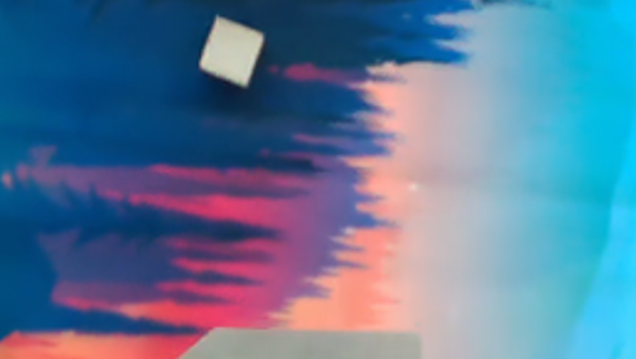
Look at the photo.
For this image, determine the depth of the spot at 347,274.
17.8 inches
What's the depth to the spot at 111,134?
17.4 inches
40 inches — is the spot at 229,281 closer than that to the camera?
Yes
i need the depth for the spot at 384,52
17.7 inches
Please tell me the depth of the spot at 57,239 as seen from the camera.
17.5 inches
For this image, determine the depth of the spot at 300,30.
17.6 inches
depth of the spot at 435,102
17.8 inches
